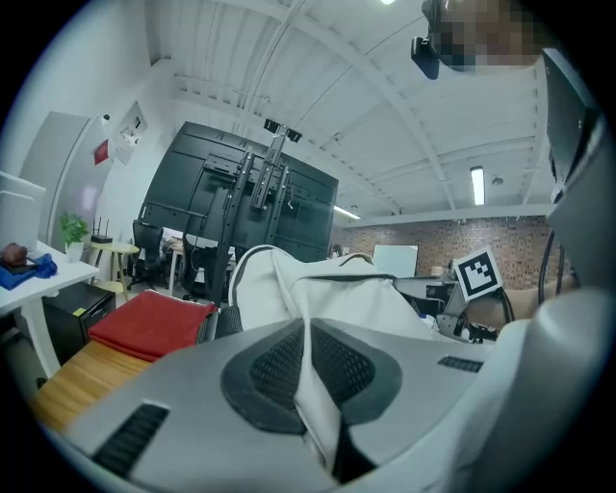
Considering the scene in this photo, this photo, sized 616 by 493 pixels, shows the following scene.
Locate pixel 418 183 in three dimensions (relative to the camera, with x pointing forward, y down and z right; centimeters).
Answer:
(273.9, -142.9, 250.8)

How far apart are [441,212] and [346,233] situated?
3.612 m

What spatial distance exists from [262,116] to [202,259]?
2.389 m

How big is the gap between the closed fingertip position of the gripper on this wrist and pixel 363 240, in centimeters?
557.7

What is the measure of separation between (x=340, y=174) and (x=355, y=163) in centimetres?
58.1

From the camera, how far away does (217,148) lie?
0.732 metres

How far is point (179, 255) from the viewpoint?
1.903 m

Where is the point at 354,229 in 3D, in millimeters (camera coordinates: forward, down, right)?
(5781, -652, 1871)

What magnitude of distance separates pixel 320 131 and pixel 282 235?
7.404 feet

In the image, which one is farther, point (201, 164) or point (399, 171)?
point (399, 171)

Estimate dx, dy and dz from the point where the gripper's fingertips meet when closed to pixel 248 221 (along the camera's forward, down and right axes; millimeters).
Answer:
(681, -188, -350)

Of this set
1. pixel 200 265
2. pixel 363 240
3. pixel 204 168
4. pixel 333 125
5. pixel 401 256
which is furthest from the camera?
pixel 363 240

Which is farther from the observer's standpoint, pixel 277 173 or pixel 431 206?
pixel 431 206

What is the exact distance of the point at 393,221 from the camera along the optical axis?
4.456 m

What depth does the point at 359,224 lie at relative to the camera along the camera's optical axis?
17.672ft

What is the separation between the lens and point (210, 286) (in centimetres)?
136.0

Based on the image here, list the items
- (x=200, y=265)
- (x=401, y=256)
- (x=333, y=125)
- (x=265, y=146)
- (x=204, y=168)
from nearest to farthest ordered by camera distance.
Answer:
(x=204, y=168) < (x=265, y=146) < (x=200, y=265) < (x=333, y=125) < (x=401, y=256)

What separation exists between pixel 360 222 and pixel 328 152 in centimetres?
332.7

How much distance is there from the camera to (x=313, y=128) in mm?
2055

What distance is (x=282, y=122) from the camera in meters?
2.007

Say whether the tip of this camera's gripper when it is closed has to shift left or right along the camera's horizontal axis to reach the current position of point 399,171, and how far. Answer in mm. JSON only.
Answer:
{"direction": "right", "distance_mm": 1886}

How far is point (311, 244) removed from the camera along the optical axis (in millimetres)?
1008

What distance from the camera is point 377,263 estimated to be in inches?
155.23

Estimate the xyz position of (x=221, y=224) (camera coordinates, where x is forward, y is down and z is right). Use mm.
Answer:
(718, -112, -471)

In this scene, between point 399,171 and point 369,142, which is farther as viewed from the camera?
point 399,171

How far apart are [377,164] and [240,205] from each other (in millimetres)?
2950

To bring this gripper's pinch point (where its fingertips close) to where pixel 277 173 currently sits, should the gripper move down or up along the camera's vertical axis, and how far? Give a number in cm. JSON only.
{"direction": "up", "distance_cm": 48.2}
